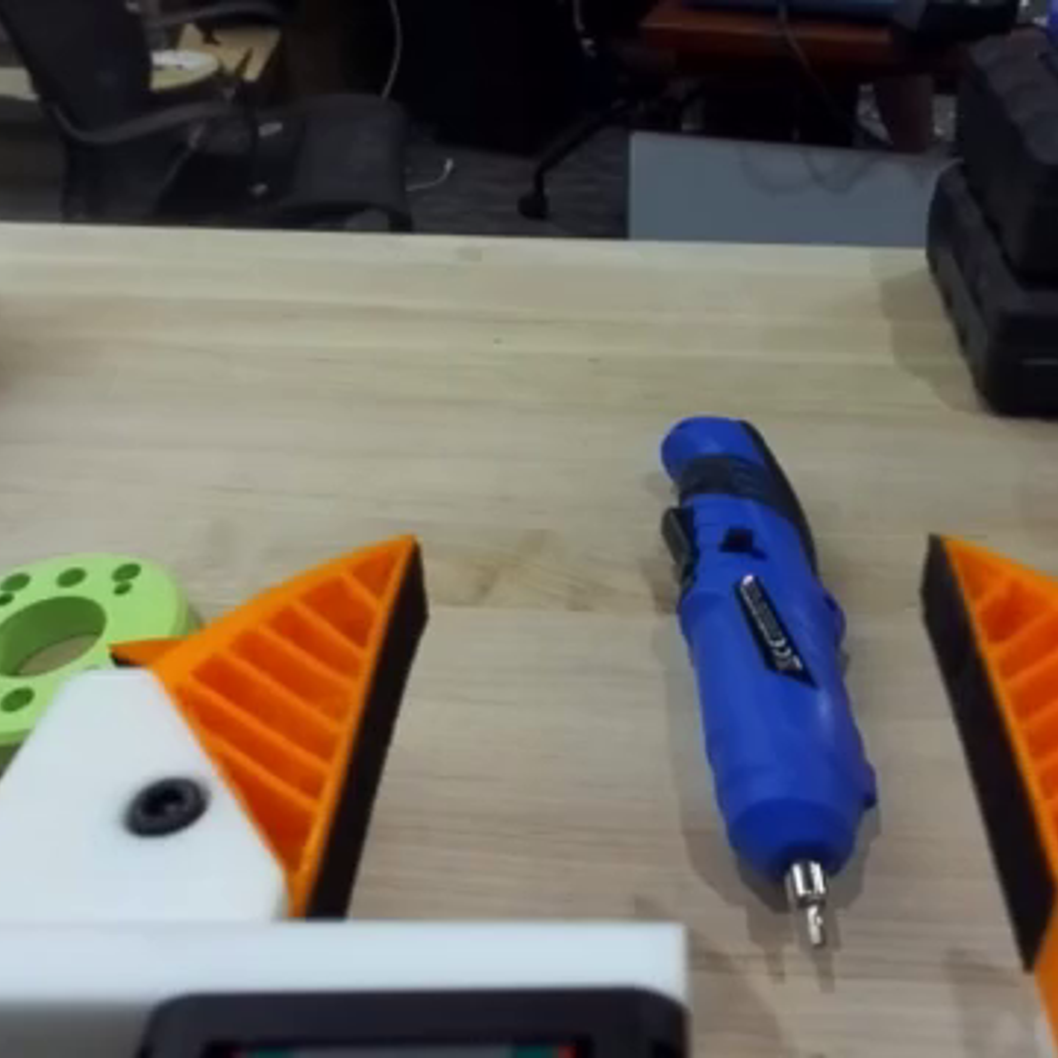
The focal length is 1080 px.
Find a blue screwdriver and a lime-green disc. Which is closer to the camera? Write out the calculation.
Blue screwdriver: pixel (765, 662), depth ≈ 32.6 cm
Lime-green disc: pixel (27, 648), depth ≈ 37.8 cm
Depths: 32.6 < 37.8
Closer: blue screwdriver
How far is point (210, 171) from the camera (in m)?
1.751
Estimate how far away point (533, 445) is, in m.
0.484
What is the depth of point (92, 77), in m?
1.612
